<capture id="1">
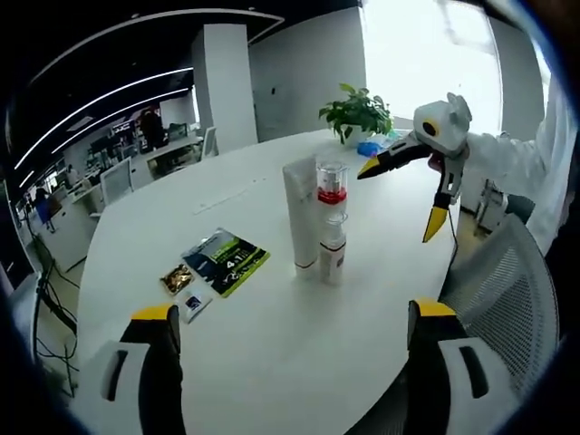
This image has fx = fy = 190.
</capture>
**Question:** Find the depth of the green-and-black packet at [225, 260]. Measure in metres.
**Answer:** 0.338 m

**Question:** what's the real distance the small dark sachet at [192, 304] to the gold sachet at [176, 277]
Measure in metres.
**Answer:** 0.081 m

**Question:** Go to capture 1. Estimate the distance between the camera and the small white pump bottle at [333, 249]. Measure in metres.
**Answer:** 0.235 m

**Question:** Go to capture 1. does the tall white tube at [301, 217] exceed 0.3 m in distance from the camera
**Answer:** no

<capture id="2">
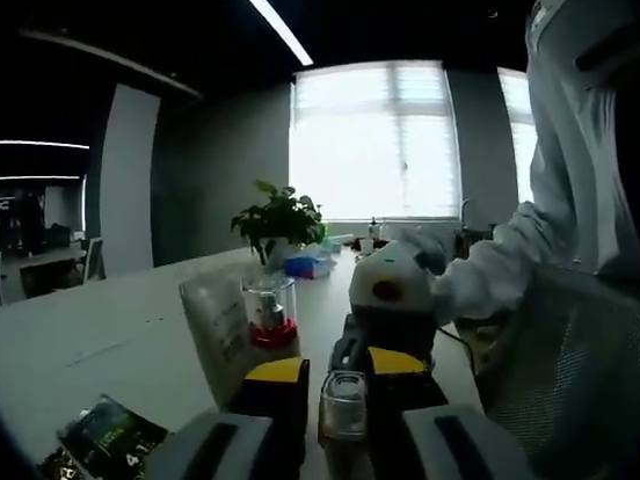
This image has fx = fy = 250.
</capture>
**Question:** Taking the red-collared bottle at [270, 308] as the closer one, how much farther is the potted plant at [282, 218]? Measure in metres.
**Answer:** 0.792 m

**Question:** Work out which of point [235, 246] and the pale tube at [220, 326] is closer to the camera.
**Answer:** the pale tube at [220, 326]

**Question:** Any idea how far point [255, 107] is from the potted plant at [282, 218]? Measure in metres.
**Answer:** 2.320 m

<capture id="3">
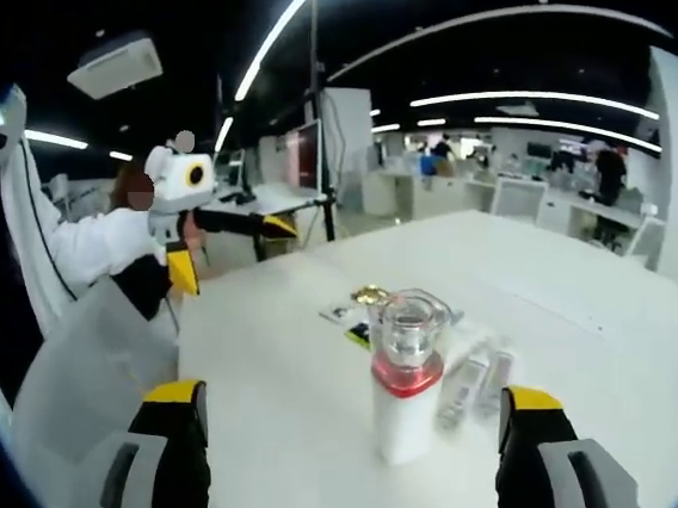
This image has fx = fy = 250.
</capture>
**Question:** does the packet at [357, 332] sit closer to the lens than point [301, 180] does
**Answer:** yes

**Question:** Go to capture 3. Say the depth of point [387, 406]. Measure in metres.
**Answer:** 0.134 m

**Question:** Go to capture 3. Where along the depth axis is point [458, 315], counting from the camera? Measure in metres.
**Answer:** 0.365 m

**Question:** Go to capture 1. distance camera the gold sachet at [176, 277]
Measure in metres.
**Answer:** 0.305 m

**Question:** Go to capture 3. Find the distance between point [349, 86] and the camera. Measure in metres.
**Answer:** 4.052 m

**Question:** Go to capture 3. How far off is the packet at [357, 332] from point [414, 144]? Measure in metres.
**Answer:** 5.287 m

